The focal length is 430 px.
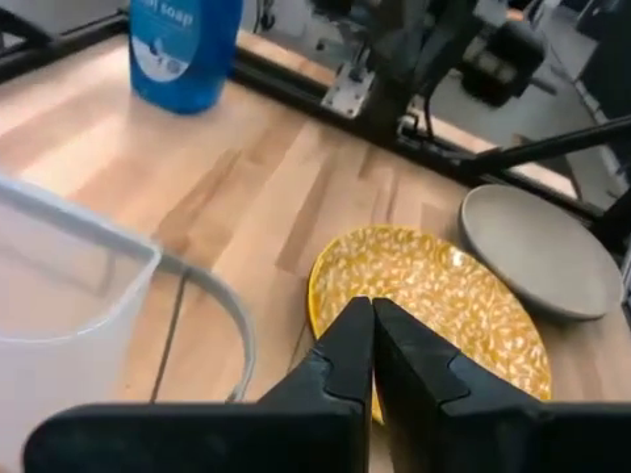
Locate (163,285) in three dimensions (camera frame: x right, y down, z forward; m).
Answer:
(-0.114, 0.037, 0.323)

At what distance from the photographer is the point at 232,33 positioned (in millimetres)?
465

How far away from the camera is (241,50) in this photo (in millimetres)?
614

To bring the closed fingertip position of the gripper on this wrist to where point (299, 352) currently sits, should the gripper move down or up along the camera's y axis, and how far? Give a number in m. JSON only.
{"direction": "down", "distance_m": 0.067}

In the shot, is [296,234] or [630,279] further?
[630,279]

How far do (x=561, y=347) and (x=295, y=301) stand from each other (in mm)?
279

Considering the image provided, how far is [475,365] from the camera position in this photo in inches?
2.67

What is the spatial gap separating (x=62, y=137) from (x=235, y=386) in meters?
0.288

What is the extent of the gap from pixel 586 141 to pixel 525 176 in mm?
123

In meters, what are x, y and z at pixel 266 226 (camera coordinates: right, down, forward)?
(-0.046, -0.009, 0.404)

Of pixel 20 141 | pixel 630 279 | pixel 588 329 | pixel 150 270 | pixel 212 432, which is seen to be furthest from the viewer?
pixel 630 279

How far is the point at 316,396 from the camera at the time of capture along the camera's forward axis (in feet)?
0.193

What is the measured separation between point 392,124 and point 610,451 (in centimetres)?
56.2

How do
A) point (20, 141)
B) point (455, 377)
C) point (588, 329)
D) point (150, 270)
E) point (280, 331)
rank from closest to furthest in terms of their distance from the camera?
point (455, 377) → point (150, 270) → point (280, 331) → point (20, 141) → point (588, 329)

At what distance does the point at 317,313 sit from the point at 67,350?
206mm

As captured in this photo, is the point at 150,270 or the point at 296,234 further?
the point at 296,234

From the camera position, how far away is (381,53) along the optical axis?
0.314 m

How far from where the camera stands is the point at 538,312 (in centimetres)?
42.6

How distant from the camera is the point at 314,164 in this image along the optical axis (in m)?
0.502

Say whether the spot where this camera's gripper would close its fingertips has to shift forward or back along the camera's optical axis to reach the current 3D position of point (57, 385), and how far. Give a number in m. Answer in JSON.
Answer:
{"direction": "forward", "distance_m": 0.027}

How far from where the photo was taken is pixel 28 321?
0.190 metres

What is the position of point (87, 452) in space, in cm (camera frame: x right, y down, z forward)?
(-1.9, 1.8, 3.6)

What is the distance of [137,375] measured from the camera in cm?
27.1

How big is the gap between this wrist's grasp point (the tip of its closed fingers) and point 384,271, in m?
0.287

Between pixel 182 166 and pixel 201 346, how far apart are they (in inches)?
7.88

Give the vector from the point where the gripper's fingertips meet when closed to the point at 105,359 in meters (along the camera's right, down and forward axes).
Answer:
(-0.085, 0.021, 0.035)

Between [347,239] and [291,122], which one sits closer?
[347,239]
